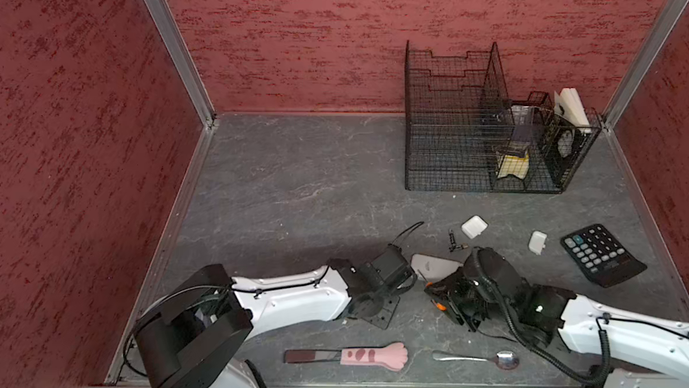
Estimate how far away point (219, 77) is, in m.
1.172
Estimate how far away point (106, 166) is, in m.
0.829
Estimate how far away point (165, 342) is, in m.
0.449
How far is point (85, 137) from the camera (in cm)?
77.5
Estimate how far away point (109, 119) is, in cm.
84.1
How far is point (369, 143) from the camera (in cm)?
118.1
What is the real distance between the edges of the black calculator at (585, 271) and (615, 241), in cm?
10.8
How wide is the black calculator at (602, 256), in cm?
13.7
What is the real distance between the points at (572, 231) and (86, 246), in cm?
101.3
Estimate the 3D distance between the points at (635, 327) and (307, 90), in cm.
96.2
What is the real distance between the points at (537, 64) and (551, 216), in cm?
40.8
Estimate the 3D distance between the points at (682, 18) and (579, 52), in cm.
22.7
